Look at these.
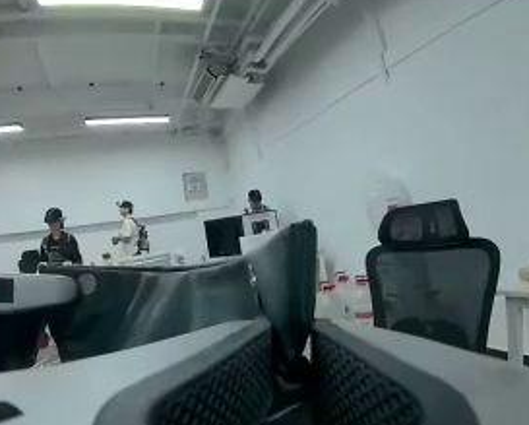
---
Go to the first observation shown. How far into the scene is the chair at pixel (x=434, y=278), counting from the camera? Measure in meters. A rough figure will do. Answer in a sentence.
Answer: That's 1.0 metres.
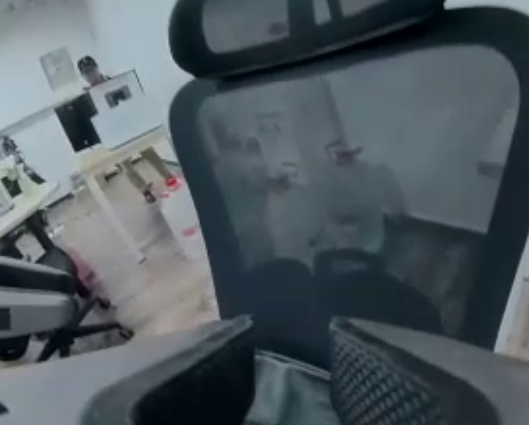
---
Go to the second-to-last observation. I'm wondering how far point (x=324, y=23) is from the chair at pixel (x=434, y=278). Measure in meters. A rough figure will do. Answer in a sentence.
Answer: That's roughly 2.7 metres.
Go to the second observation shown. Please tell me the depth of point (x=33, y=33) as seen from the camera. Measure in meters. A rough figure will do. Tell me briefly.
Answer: Roughly 3.5 metres from the viewpoint.
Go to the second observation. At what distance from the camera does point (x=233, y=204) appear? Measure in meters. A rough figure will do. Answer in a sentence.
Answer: It's roughly 0.5 metres from the lens.
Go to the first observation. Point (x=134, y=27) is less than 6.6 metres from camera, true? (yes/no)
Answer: yes
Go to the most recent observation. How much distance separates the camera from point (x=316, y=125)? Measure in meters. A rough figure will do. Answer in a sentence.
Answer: It's 0.4 metres away.
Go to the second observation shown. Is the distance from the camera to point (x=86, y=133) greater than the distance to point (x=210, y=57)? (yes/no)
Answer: yes
